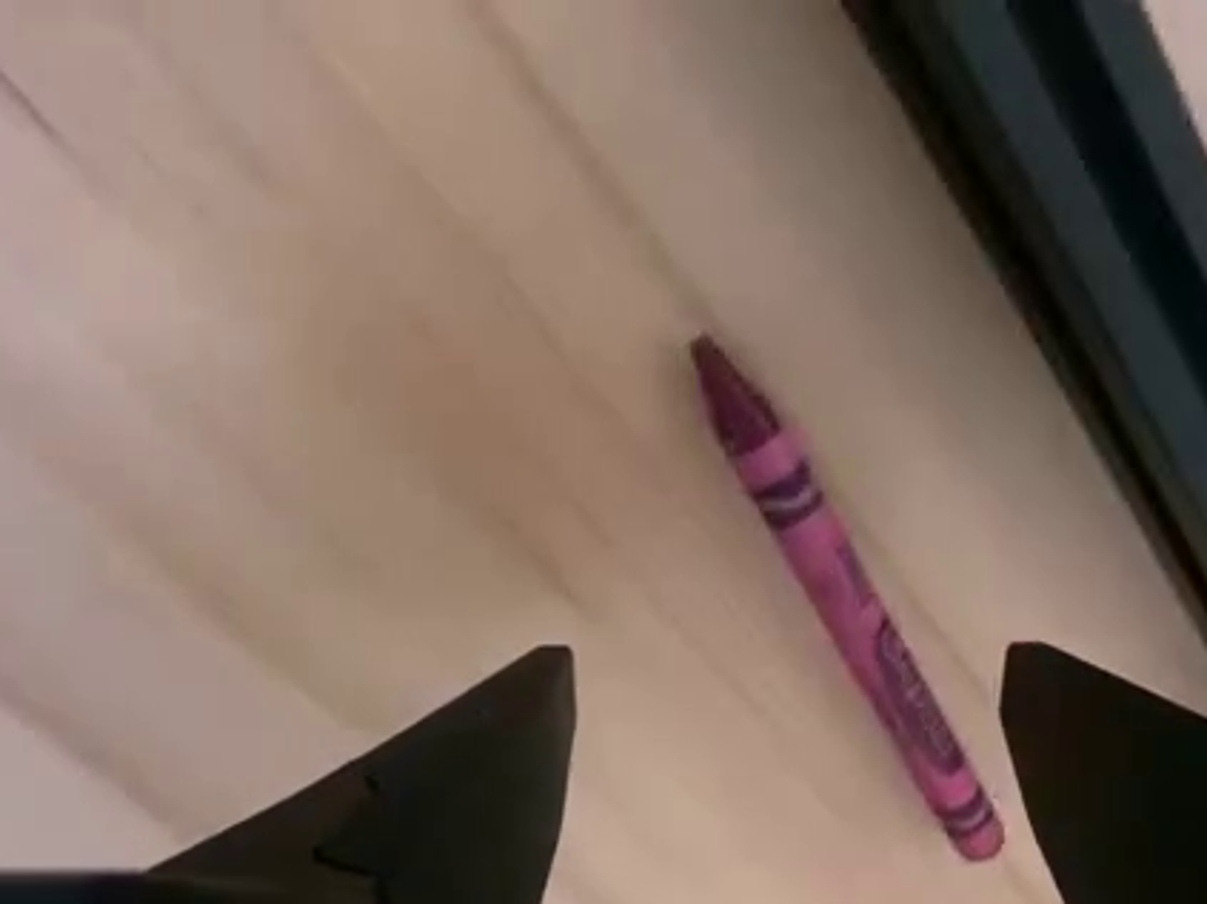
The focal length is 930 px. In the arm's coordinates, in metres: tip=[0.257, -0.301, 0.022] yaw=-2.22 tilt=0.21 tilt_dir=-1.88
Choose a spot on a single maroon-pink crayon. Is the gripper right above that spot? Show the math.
Single maroon-pink crayon: at (840, 583)
Spot straight below the gripper: (753, 601)
Offset right in the image ~ 0.006 m
Offset up in the image ~ 0.010 m
Image right, in the arm's axes = (cos(yaw), sin(yaw)) = (cos(-2.22), sin(-2.22)) = (-0.605, -0.797)
Image up, in the arm's axes = (-sin(yaw), cos(yaw)) = (0.797, -0.605)
Move = offset right * image right + offset up * image up = 0.006 * (-0.605, -0.797) + 0.010 * (0.797, -0.605) = (0.004, -0.011) m
Target = tip + move = (0.257, -0.301) + (0.004, -0.011) = (0.261, -0.312) m
Length of the move = sqrt(0.004**2 + (-0.011)**2) = 0.012 m
Lined up (within 0.02 m)? 0.012 < 0.02, so yes
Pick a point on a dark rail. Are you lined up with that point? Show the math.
Dark rail: at (1094, 372)
Spot straight below the gripper: (753, 601)
Offset right in the image ~ 0.044 m
Offset up in the image ~ 0.033 m
Image right, in the arm's axes = (cos(yaw), sin(yaw)) = (cos(-2.22), sin(-2.22)) = (-0.605, -0.797)
Image up, in the arm's axes = (-sin(yaw), cos(yaw)) = (0.797, -0.605)
Move = offset right * image right + offset up * image up = 0.044 * (-0.605, -0.797) + 0.033 * (0.797, -0.605) = (0.000, -0.055) m
Target = tip + move = (0.257, -0.301) + (0.000, -0.055) = (0.257, -0.356) m
Length of the move = sqrt(0.000**2 + (-0.055)**2) = 0.055 m
Lined up (within 0.02 m)? 0.055 >= 0.02, so no
